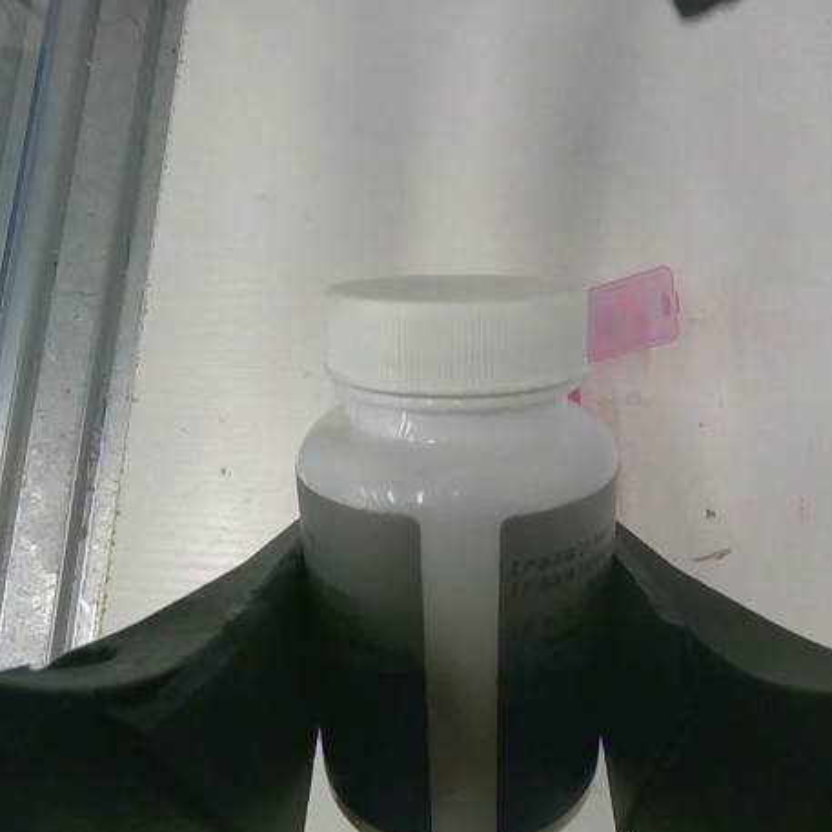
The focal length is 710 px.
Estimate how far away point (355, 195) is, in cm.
29.7
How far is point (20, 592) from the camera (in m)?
0.271
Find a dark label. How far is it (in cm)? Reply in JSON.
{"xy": [363, 556], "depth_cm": 9.5}
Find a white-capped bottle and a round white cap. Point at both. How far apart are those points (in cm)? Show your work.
White-capped bottle: pixel (459, 487), depth ≈ 9.1 cm
Round white cap: pixel (406, 335), depth ≈ 9.0 cm
Offset across the image ≈ 2.0 cm
Depth offset = 9.1 - 9.0 = 0.1 cm
Distance = √(offset across the image² + depth offset²) = √(2.0² + 0.1²) = 2.0 cm
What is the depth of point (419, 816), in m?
0.107
